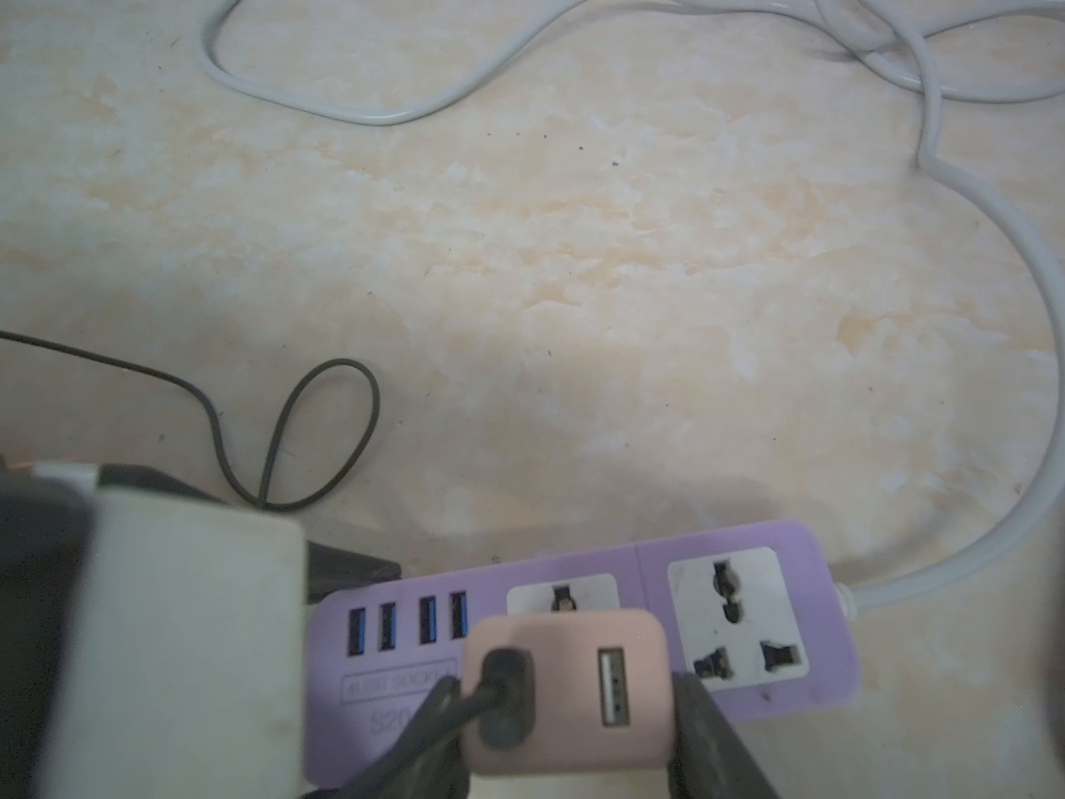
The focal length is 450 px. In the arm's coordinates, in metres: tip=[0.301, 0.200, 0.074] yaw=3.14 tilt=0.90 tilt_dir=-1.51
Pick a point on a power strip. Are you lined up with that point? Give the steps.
Power strip: at (739, 586)
Spot straight below the gripper: (568, 674)
Gap right in the picture: about 0.044 m
Gap up in the picture: about 0.018 m
Picture right, in the arm's axes = (cos(yaw), sin(yaw)) = (cos(3.14), sin(3.14)) = (-1.000, 0.002)
Picture up, in the arm's axes = (-sin(yaw), cos(yaw)) = (-0.002, -1.000)
Move = gap right * picture right + gap up * picture up = 0.044 * (-1.000, 0.002) + 0.018 * (-0.002, -1.000) = (-0.044, -0.018) m
New position = tip + move = (0.301, 0.200) + (-0.044, -0.018) = (0.257, 0.182) m
Distance to move = sqrt((-0.044)^2 + (-0.018)^2) = 0.048 m
Lined up (within 0.02 m)? 0.048 >= 0.02, so no
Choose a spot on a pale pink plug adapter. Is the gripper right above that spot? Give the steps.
Pale pink plug adapter: at (601, 661)
Spot straight below the gripper: (568, 674)
Gap right in the picture: about 0.007 m
Gap up in the picture: about 0.003 m
Picture right, in the arm's axes = (cos(yaw), sin(yaw)) = (cos(3.14), sin(3.14)) = (-1.000, 0.002)
Picture up, in the arm's axes = (-sin(yaw), cos(yaw)) = (-0.002, -1.000)
Move = gap right * picture right + gap up * picture up = 0.007 * (-1.000, 0.002) + 0.003 * (-0.002, -1.000) = (-0.007, -0.003) m
New position = tip + move = (0.301, 0.200) + (-0.007, -0.003) = (0.294, 0.197) m
Distance to move = sqrt((-0.007)^2 + (-0.003)^2) = 0.008 m
Lined up (within 0.02 m)? 0.008 < 0.02, so yes
